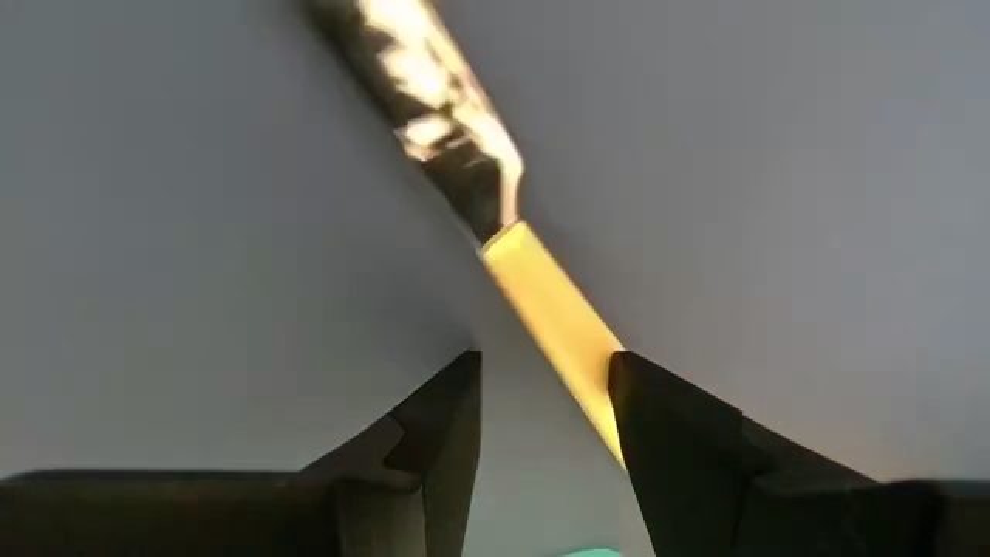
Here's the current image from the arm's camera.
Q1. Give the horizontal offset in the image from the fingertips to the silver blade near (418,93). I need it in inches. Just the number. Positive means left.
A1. +0.9

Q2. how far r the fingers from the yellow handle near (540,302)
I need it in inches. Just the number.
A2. 0.8

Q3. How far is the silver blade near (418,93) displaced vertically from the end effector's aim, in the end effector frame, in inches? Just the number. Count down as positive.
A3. -2.2

